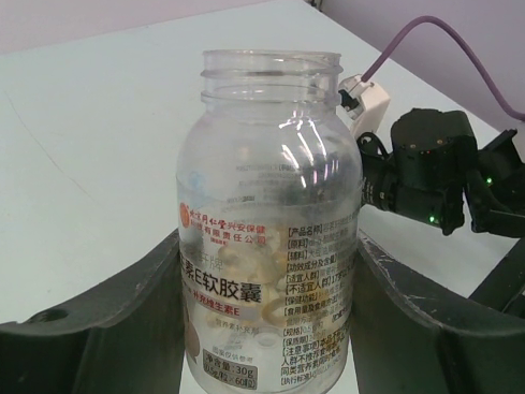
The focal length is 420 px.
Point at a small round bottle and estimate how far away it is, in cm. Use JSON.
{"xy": [270, 171], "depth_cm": 9.7}
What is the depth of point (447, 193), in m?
0.396
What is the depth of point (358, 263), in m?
0.114
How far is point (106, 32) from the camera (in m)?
0.727
